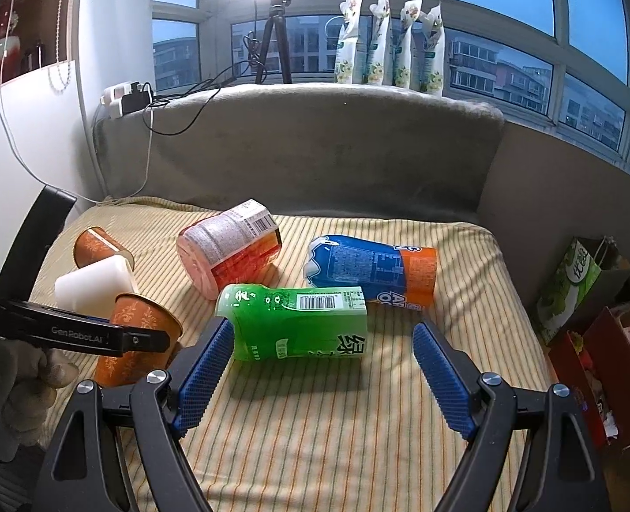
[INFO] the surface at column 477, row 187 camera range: 388 millimetres
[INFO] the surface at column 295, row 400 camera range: 192 millimetres
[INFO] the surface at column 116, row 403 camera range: 60 millimetres
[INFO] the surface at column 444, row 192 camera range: 407 millimetres
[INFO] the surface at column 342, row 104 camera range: 353 millimetres
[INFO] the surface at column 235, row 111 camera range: 379 millimetres
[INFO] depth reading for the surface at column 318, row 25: 826 millimetres
